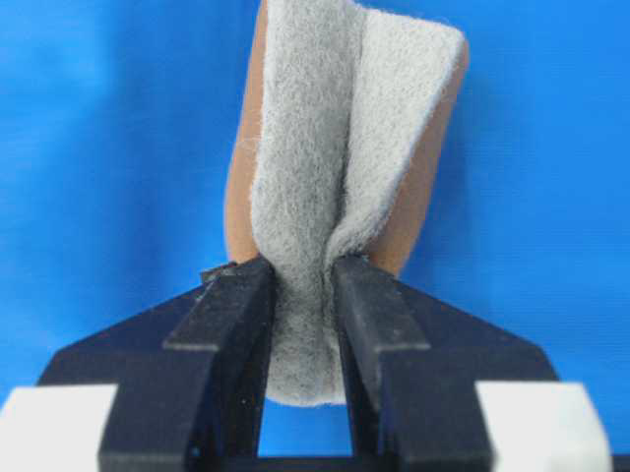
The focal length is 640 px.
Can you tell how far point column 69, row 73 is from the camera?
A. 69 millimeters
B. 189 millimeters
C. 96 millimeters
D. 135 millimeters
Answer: B
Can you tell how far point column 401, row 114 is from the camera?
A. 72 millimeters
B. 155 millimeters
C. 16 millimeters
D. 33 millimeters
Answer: B
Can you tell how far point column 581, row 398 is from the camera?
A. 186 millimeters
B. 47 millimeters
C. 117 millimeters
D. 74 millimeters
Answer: D
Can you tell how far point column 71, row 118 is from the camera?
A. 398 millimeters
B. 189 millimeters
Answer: B
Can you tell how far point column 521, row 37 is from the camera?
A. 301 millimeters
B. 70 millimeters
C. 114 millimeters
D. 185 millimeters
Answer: D
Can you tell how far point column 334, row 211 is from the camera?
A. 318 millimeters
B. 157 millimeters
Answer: B
